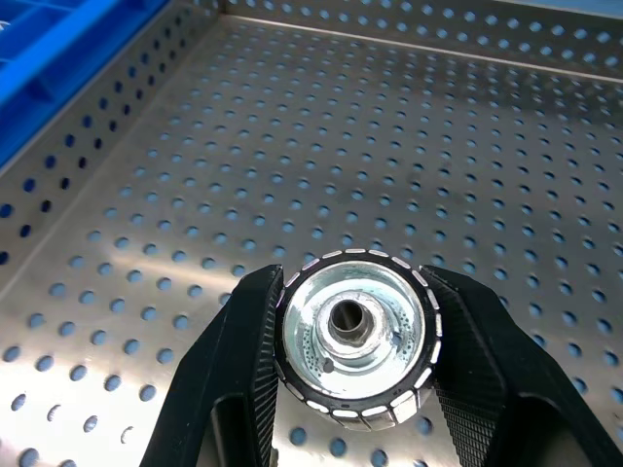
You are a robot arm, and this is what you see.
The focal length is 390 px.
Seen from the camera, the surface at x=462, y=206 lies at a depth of 0.228 m.
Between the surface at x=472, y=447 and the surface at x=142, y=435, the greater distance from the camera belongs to the surface at x=142, y=435.
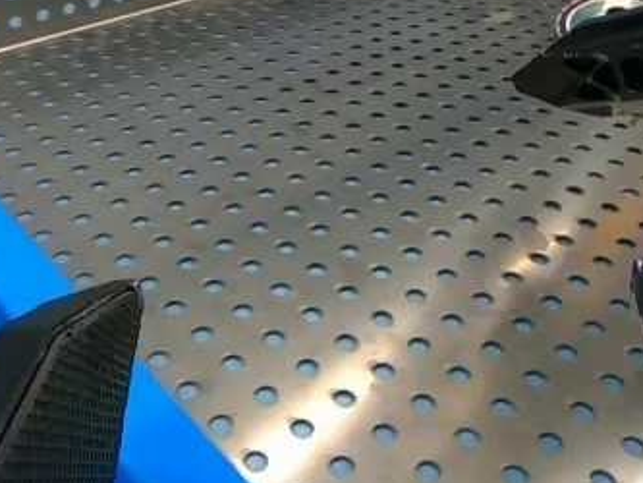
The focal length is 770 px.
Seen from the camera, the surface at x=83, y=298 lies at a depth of 0.095 m.
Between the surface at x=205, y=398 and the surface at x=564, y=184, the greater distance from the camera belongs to the surface at x=564, y=184.
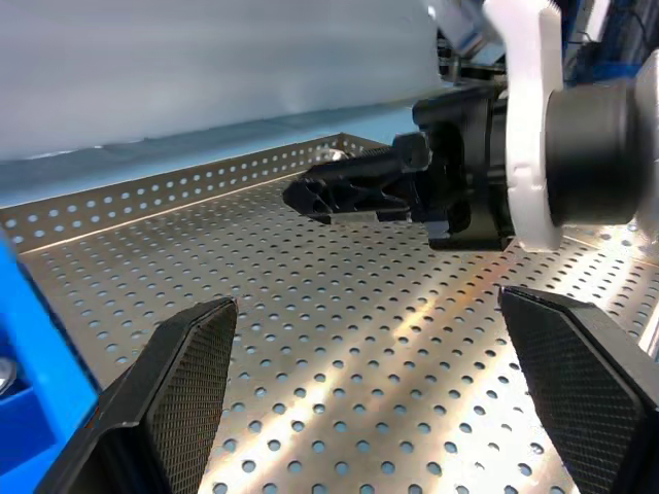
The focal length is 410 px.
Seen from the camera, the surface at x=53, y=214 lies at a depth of 0.346 m.
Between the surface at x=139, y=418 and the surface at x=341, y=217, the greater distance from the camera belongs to the surface at x=341, y=217.
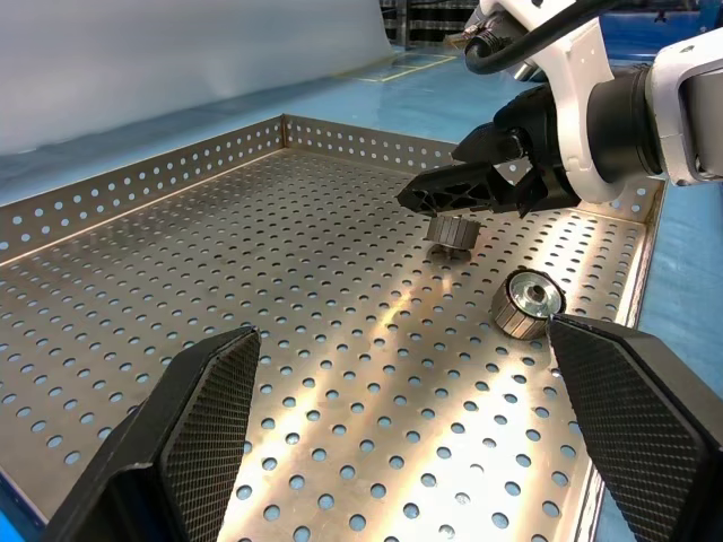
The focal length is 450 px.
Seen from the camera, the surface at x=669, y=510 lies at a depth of 0.064 m.
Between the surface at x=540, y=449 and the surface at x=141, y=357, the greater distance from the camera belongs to the surface at x=141, y=357.
